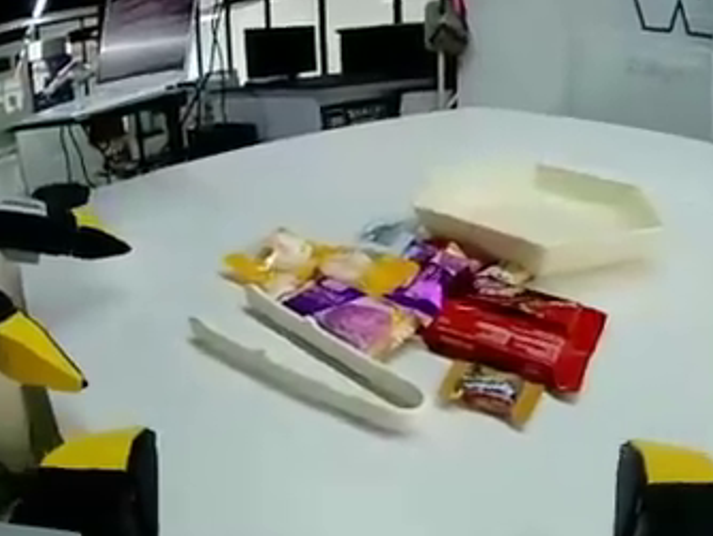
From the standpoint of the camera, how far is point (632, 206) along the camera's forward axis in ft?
1.152

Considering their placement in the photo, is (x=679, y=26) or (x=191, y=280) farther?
(x=679, y=26)

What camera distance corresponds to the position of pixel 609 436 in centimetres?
16.2

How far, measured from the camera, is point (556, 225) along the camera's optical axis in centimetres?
36.3

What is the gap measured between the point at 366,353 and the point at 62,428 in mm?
161

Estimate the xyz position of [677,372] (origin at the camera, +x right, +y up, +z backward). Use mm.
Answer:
(167, -58, -188)

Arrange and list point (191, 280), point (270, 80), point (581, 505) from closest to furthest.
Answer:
point (581, 505), point (191, 280), point (270, 80)

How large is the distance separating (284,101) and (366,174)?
6.609 feet

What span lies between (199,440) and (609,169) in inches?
24.15

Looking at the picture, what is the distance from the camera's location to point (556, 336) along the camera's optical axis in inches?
8.29

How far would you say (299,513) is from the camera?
14.7 cm

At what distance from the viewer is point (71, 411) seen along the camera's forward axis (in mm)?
191

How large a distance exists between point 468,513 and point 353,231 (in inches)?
10.85

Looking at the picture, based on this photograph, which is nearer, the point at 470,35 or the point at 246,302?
the point at 246,302

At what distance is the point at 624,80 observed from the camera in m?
1.024

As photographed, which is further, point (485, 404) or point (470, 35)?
point (470, 35)

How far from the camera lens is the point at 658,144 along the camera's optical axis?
0.754 m

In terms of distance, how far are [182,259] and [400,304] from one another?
0.196m

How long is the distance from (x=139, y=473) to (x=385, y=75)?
10.234 ft

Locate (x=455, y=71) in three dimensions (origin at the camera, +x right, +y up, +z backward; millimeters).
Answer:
(640, 1277, -2690)

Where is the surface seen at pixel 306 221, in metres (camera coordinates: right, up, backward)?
(-0.047, 0.043, -0.418)

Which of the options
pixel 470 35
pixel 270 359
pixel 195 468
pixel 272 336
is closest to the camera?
pixel 195 468

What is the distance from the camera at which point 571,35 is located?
2.174m
